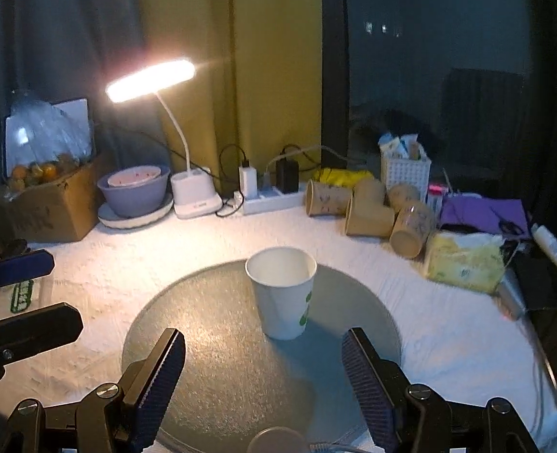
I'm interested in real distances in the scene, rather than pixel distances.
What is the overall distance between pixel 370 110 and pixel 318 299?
538 millimetres

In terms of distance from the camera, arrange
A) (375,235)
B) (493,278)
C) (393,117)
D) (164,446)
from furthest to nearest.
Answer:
(393,117), (375,235), (493,278), (164,446)

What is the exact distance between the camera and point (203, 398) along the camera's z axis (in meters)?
0.24

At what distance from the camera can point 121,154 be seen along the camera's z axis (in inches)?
25.71

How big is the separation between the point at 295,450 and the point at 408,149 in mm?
571

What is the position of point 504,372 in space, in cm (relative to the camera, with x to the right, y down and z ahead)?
(25.9, 15.4, 23.1)

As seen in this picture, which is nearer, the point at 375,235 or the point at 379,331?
the point at 379,331

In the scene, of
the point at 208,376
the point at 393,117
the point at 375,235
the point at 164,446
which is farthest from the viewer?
the point at 393,117

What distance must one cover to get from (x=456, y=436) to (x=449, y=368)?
257 millimetres

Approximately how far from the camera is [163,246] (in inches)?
19.58

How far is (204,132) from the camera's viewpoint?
59.9 centimetres

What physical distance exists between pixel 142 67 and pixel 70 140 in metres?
0.23

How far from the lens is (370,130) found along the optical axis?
0.71m

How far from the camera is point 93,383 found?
0.24 m

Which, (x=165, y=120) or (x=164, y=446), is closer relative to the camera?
(x=164, y=446)

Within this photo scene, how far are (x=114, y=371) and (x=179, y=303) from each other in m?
0.13

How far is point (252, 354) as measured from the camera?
289 mm

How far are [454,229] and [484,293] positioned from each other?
161 millimetres

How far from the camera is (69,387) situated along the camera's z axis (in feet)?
0.76

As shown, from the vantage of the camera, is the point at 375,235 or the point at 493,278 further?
the point at 375,235

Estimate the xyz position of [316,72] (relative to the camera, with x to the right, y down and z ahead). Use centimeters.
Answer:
(8.0, -32.2, 55.6)

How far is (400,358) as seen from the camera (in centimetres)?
27.8

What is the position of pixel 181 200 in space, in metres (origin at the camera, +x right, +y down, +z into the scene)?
(-0.211, -0.059, 0.623)
